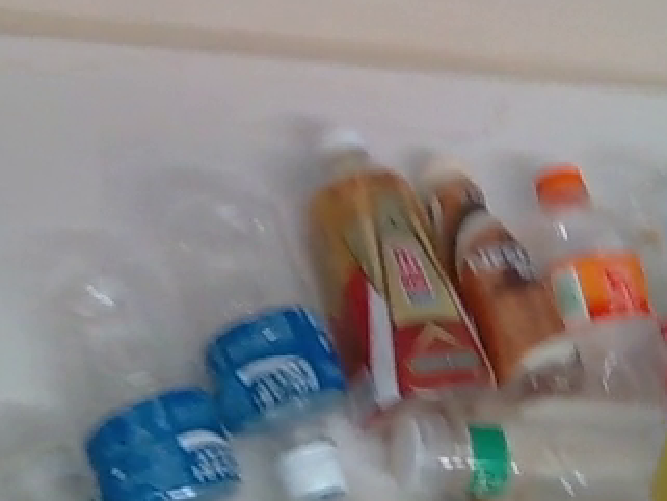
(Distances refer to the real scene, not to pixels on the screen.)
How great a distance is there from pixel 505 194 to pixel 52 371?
12.72 inches

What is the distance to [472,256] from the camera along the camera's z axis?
1.579ft

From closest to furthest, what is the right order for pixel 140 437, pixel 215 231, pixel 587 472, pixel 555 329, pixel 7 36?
pixel 140 437, pixel 587 472, pixel 555 329, pixel 215 231, pixel 7 36

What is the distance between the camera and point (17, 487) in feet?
1.199

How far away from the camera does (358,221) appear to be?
18.15 inches

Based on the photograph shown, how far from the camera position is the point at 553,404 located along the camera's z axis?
1.447ft

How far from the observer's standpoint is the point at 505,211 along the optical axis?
571 mm

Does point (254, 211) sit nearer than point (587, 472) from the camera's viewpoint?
No

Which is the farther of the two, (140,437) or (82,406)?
(82,406)

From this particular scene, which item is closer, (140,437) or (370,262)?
(140,437)

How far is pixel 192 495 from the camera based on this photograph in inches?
14.22

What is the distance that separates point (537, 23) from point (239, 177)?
10.09 inches

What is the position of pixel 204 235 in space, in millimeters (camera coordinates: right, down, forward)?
(-79, -9, 497)

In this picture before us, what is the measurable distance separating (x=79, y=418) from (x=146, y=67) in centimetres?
25.4

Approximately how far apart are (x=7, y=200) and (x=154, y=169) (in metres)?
0.094

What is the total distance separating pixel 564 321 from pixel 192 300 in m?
0.210

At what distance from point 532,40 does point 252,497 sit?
1.296ft

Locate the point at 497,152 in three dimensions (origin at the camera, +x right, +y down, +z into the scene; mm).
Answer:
(116, -71, 598)

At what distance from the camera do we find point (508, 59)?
25.12 inches

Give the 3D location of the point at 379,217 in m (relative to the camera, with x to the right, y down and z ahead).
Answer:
(0.024, -0.019, 0.459)

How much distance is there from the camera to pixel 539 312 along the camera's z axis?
45.7cm

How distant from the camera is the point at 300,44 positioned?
0.597m

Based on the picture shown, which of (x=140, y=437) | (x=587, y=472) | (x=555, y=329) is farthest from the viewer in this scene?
(x=555, y=329)
